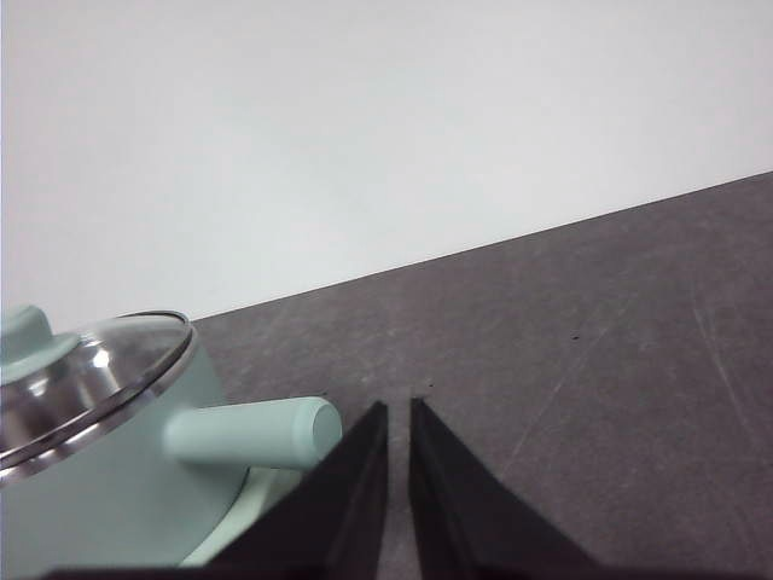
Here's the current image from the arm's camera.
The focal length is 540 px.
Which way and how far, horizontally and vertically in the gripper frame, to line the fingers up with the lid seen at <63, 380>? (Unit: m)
left 0.165, then down 0.068
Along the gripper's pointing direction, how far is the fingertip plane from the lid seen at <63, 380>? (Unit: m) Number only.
0.132
